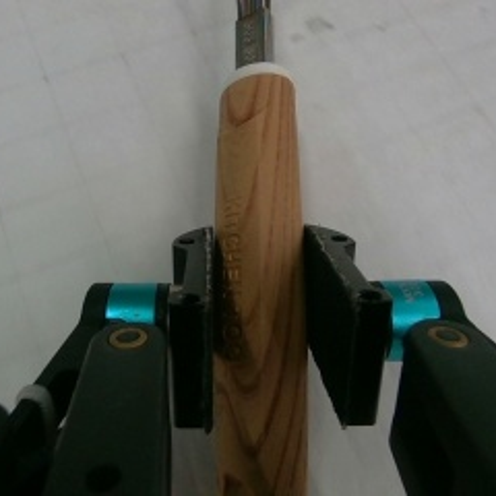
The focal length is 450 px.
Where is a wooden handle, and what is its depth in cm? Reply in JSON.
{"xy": [259, 364], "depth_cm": 7.9}
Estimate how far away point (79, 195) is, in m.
0.12
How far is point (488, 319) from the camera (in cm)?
11.3
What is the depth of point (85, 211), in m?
0.12
